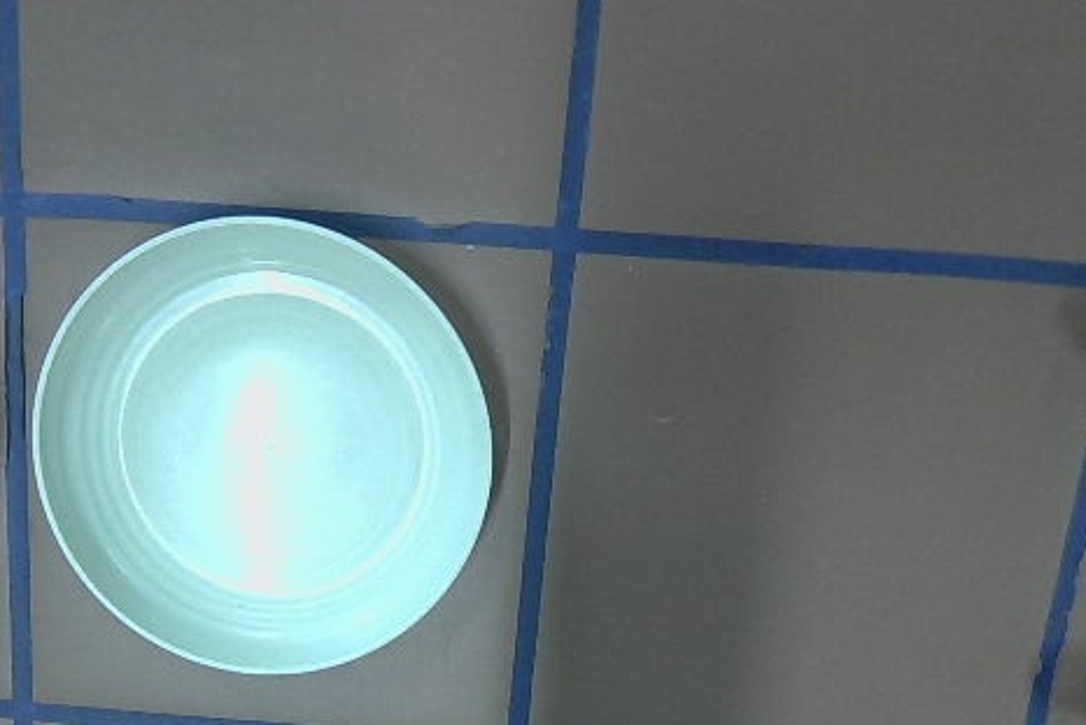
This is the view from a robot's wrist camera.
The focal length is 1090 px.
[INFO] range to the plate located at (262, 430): 48.2cm
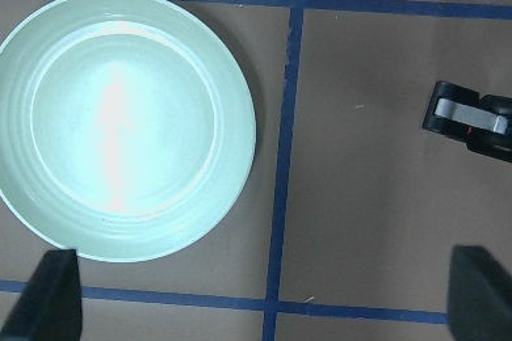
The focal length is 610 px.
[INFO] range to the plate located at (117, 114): 45.3cm
